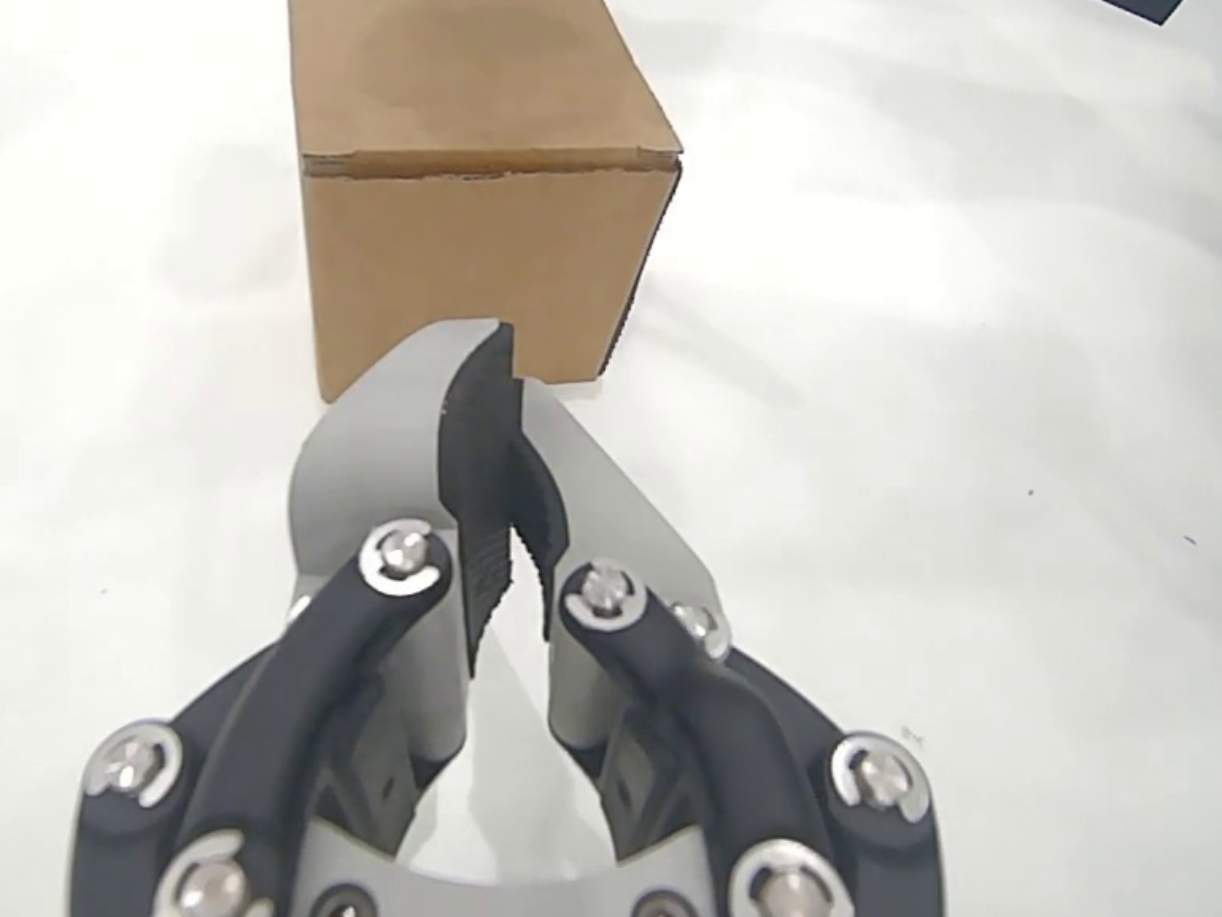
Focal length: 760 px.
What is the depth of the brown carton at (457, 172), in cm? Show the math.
Physical span ≈ 8.1 cm
Endpoints: (302, 184), (679, 155)
Apparent span = sqrt((679 - 302)^2 + (184 - 155)^2) = 378 px
Depth = focal length * physical span / apparent span = 760 * 8.1 / 378 = 16.3 cm
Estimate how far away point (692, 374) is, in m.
0.238
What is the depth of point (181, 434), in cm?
20.3
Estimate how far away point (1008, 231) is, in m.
0.302
